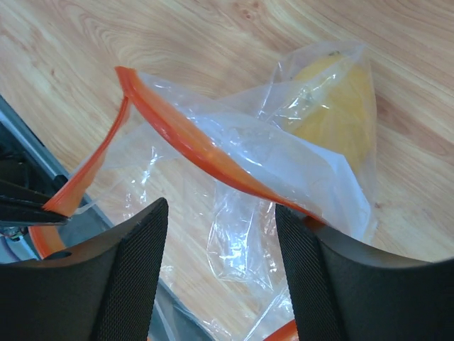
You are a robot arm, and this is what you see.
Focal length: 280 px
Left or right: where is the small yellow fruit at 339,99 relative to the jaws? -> Right, no doubt.
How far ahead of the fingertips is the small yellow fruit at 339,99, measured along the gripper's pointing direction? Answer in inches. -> Close to 3.1 inches.
